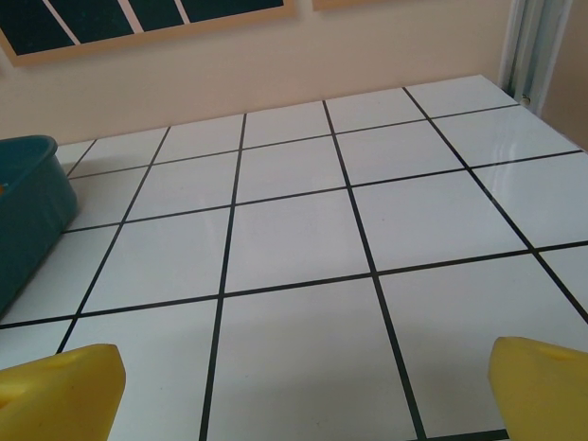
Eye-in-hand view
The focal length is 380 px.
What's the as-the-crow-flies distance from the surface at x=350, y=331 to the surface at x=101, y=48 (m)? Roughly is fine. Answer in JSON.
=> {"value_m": 0.42}
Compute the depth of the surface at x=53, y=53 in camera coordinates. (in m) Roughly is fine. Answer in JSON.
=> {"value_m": 0.42}
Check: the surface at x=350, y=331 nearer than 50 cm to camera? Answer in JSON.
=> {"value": true}
